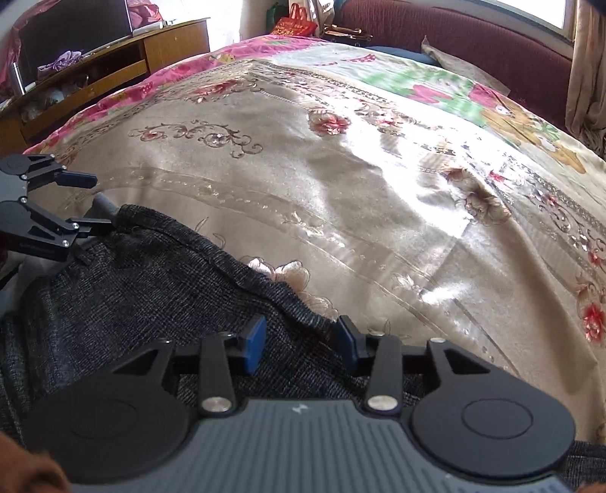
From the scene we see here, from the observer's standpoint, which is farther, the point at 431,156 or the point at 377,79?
the point at 377,79

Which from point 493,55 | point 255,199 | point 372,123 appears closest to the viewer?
point 255,199

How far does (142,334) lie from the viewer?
0.584 ft

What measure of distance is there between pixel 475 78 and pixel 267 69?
48.29 inches

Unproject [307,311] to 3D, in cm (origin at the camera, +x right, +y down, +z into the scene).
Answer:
(0.6, 3.8, 18.9)

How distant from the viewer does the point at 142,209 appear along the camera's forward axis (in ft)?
0.804

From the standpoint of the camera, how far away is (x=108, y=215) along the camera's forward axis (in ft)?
0.794

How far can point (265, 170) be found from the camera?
0.965ft

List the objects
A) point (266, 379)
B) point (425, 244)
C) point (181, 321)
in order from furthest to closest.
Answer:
1. point (425, 244)
2. point (181, 321)
3. point (266, 379)

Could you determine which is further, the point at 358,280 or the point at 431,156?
the point at 431,156

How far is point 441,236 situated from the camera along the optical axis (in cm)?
22.9

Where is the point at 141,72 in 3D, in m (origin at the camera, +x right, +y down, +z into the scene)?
(-0.720, -0.837, 0.938)

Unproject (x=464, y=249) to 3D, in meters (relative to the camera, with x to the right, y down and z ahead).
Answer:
(0.147, -0.006, 0.220)

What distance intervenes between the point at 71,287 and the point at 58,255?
0.036 meters

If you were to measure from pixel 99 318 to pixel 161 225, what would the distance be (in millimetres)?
100

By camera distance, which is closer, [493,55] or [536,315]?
[536,315]

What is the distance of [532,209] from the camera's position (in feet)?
0.834

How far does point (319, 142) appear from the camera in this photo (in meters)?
0.327

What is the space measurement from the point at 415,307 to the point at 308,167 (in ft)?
0.606

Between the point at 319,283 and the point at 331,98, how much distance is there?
367mm

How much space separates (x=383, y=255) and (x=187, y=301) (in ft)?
0.515

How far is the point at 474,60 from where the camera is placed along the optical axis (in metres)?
1.109

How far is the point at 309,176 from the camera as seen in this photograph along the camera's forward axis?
0.936 ft
